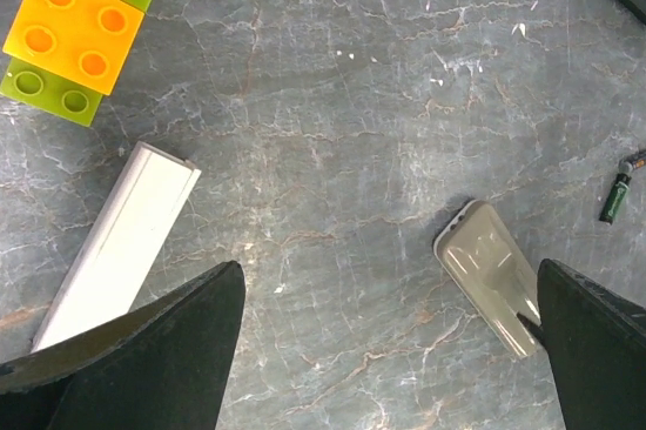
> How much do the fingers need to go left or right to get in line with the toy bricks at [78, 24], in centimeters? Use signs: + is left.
10.1
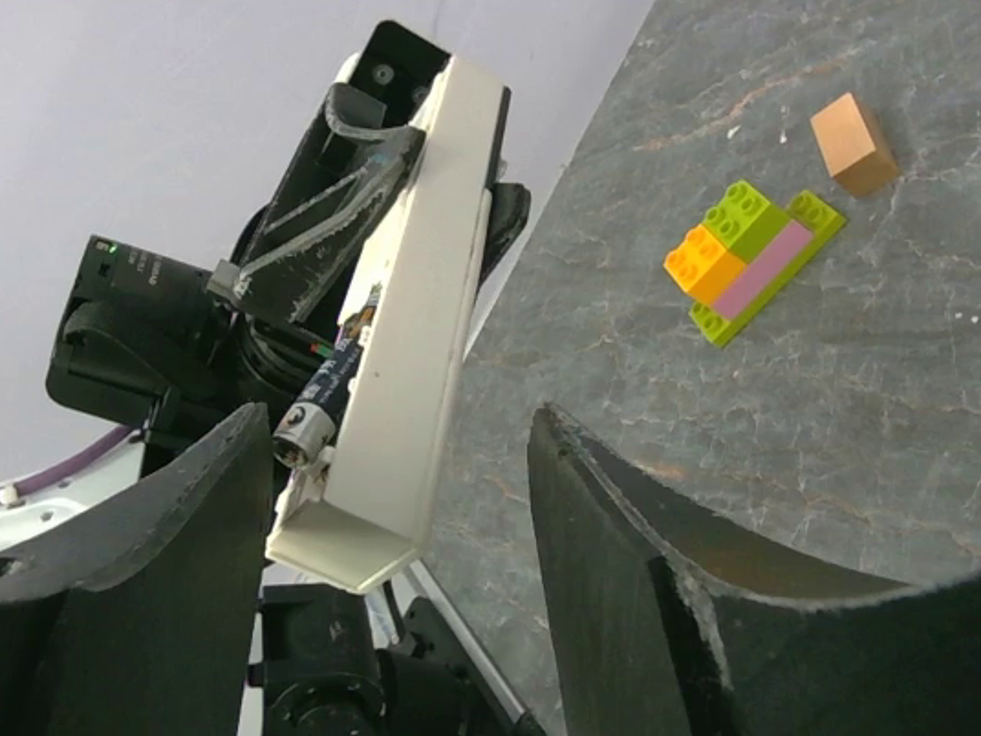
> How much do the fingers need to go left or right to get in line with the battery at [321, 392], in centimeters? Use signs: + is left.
1.6
